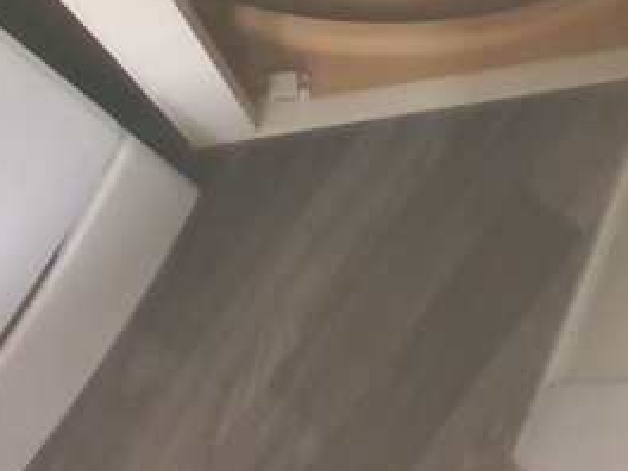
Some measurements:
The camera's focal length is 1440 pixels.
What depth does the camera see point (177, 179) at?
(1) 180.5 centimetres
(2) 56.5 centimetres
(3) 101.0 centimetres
3

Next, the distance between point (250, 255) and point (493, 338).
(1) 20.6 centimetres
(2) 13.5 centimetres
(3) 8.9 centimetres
1

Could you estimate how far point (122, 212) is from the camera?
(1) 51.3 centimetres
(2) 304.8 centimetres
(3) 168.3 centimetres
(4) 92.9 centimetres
4

